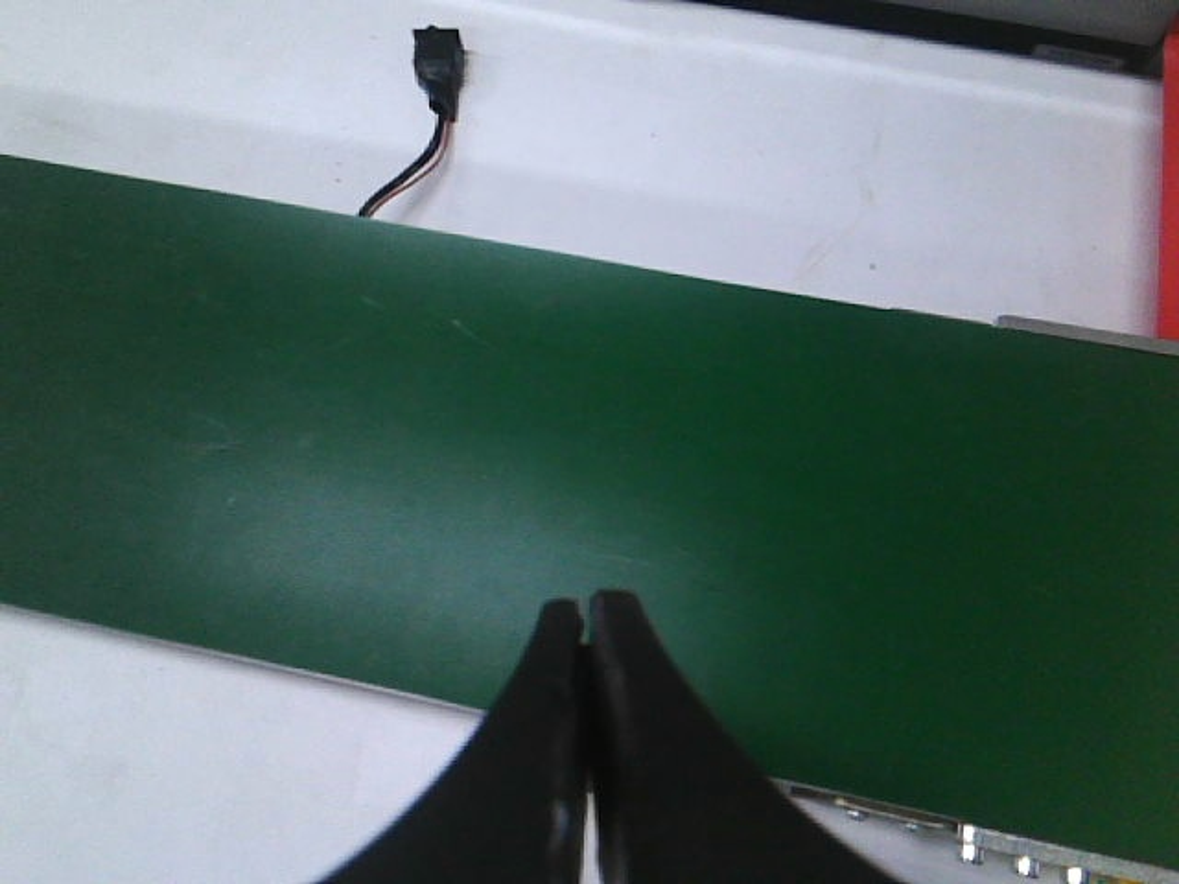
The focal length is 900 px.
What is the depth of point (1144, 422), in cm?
27.5
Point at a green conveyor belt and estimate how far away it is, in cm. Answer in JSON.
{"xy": [317, 441], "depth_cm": 28.1}
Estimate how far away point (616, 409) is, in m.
0.281
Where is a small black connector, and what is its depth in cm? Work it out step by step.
Location: (439, 56)
Endpoints: (417, 73), (463, 73)
Apparent size = 463 - 417 = 46 px
Physical size ≈ 2.0 cm
Depth = focal length · physical size / apparent size = 900 · 2.0 / 46 = 39.1 cm
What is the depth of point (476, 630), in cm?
26.1
